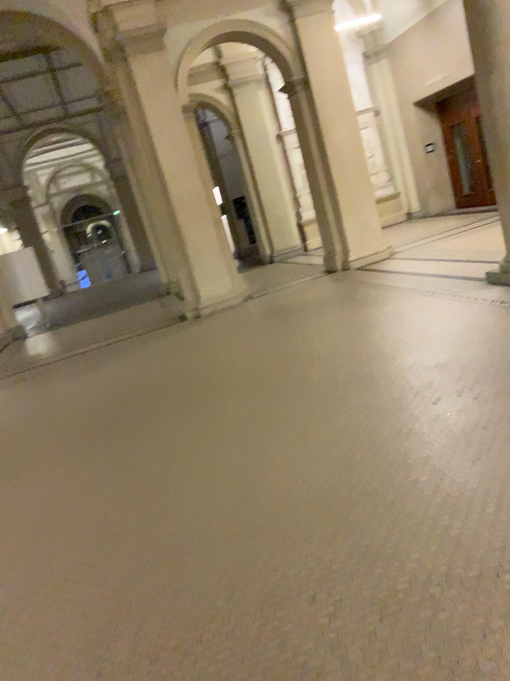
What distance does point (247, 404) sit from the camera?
435cm

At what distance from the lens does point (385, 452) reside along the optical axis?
303 centimetres

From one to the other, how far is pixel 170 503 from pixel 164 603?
86cm

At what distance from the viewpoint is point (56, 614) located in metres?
2.43

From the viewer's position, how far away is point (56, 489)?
12.4ft

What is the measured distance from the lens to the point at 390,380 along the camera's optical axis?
4047mm

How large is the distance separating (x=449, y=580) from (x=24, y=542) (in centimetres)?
232

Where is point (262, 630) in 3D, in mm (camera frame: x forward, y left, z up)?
(1993, -33, -1045)

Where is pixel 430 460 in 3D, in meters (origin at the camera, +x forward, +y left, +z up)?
(2.82, -0.88, -0.63)

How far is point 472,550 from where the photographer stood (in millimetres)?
2100

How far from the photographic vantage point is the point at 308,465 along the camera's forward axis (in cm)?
312

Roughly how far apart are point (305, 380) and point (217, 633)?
2.65 m

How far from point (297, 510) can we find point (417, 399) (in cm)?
130

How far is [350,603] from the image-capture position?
2.01 m

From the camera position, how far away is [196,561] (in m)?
2.52

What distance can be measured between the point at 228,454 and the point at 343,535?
1252 mm

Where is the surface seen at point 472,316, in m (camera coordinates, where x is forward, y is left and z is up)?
(4.89, -1.89, 0.14)
